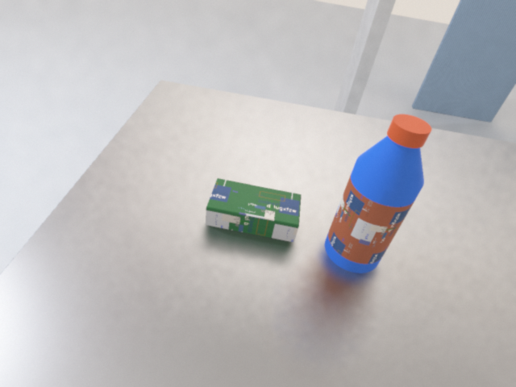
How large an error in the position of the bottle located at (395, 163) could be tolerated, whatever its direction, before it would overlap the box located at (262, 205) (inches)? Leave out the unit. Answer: 1.3
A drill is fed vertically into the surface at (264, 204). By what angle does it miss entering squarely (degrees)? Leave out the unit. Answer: 0
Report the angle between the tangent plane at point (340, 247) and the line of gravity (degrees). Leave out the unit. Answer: 0
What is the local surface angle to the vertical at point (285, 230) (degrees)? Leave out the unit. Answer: 0
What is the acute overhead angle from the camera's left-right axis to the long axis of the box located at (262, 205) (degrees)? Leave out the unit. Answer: 8
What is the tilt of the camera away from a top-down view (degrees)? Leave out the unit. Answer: 50
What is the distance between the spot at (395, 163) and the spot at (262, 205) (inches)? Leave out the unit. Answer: 5.6
